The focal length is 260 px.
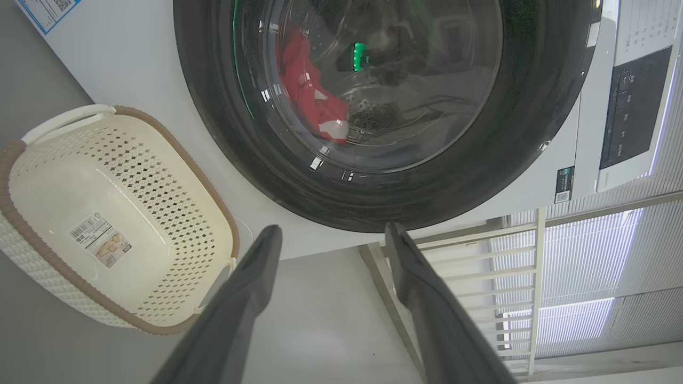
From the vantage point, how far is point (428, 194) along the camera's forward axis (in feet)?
1.331

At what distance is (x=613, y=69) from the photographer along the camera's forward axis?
0.312 metres

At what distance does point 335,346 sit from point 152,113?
1.042 meters

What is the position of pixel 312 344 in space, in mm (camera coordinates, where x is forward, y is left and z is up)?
(934, 105, -503)

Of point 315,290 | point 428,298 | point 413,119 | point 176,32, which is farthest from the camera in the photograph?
point 315,290

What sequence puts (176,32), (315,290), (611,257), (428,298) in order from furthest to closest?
(611,257) → (315,290) → (176,32) → (428,298)

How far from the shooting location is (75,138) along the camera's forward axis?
0.342 metres

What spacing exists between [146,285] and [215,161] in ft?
0.835

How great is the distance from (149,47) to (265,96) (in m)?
0.182

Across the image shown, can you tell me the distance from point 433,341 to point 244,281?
0.054 meters

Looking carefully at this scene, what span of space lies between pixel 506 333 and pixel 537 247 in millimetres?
960

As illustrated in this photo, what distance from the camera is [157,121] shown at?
1.305ft

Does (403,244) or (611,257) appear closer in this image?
(403,244)

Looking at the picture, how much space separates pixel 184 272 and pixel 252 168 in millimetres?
249

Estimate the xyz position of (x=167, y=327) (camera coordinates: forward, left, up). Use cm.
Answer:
(33.5, 23.1, -16.0)

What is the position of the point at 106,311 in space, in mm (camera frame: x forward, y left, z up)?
(288, 272, -122)

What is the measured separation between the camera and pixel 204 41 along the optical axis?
1.043ft

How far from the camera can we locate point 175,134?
17.17 inches

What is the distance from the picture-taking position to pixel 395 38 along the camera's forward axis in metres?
0.379

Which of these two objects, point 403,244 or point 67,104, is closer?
point 403,244

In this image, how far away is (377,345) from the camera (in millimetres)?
1549

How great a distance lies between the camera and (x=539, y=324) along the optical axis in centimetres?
206.0

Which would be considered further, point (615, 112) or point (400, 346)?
point (400, 346)
